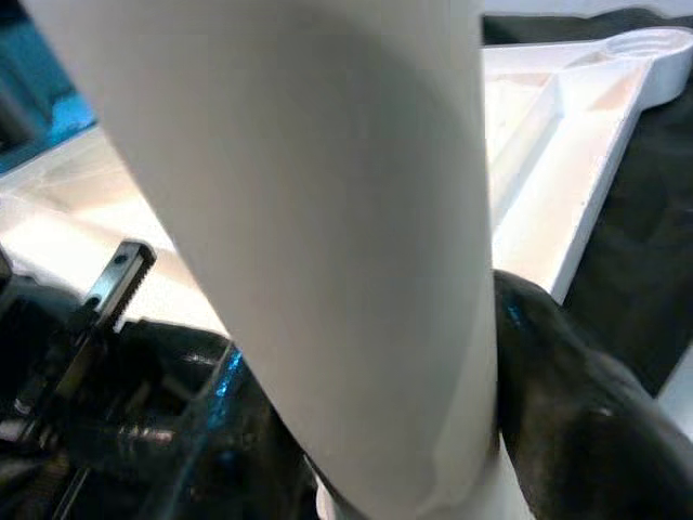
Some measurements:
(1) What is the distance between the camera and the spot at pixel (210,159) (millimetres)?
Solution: 47 millimetres
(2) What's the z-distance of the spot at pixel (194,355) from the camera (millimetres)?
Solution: 142 millimetres
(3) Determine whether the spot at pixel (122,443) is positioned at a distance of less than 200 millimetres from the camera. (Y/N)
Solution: Y
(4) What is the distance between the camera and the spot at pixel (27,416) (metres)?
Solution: 0.114 metres
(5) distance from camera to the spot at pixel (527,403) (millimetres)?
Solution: 60 millimetres
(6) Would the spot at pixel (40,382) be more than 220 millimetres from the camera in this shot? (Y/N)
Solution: N
